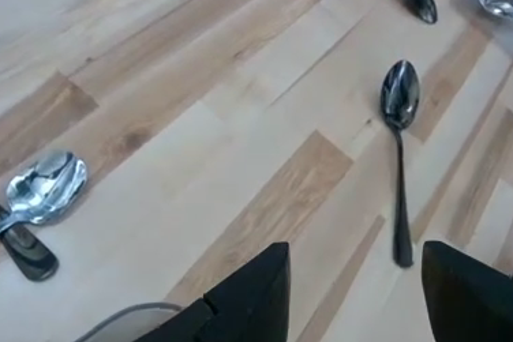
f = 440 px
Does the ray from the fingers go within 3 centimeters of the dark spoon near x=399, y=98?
nope

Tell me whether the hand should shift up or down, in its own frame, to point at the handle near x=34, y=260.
The gripper should go down.

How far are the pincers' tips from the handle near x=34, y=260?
About 0.248 meters.

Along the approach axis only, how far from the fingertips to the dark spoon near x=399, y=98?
Estimated 0.341 meters.

